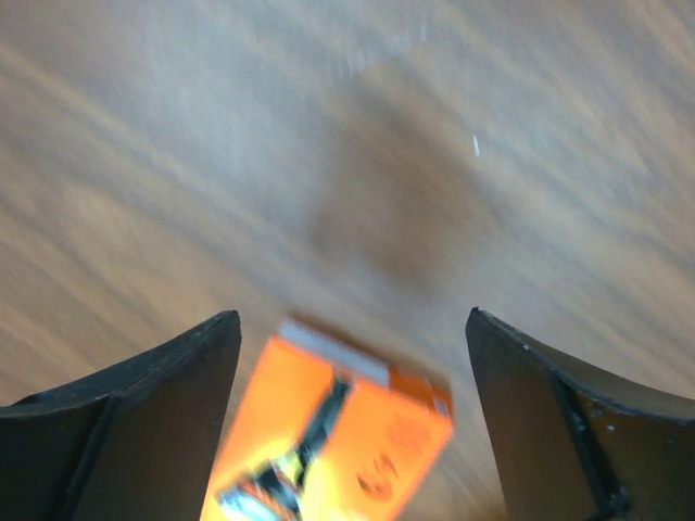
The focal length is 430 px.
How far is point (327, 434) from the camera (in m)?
0.22
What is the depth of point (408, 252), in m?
0.21
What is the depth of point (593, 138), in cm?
18.1
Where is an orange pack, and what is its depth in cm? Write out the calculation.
Pixel: (337, 436)
Endpoints: (237, 416), (412, 492)
Apparent size = √((412 − 237)² + (492 − 416)²) = 191 px
Real size ≈ 10.1 cm
Distance = focal length × real size ÷ apparent size = 430 × 10.1 ÷ 191 = 22.7 cm
